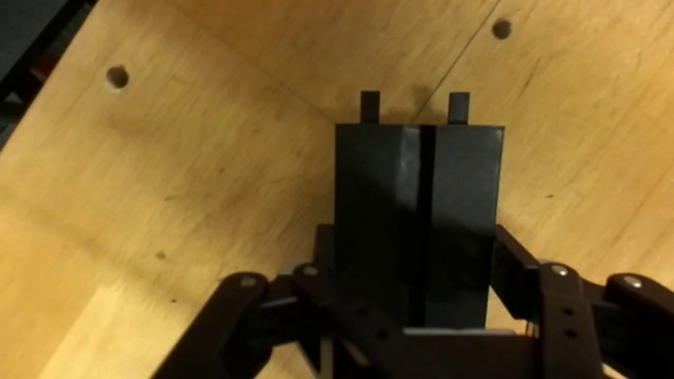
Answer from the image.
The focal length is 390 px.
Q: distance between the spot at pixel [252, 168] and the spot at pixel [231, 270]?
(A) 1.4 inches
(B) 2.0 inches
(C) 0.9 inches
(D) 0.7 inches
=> B
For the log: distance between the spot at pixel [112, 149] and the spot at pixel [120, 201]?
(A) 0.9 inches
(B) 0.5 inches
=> A
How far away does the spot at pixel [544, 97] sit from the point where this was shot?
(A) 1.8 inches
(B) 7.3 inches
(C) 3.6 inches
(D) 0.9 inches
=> B
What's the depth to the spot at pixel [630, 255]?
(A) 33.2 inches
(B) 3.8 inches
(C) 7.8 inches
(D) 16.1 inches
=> C
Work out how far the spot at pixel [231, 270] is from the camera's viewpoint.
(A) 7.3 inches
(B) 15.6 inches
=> A
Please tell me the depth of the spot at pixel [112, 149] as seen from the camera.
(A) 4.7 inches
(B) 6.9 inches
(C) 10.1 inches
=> B
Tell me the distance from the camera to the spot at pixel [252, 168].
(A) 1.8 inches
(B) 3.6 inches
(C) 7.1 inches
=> C
